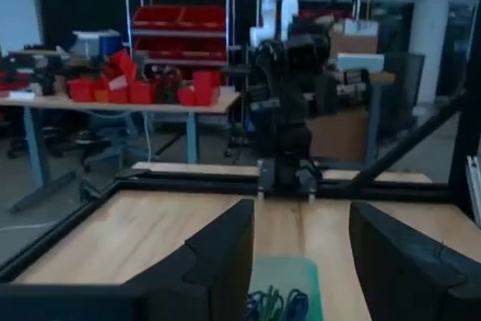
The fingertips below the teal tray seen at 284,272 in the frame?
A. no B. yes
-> A. no
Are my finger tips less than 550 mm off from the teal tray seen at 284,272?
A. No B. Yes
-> B. Yes
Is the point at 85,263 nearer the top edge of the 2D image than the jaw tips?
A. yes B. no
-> B. no
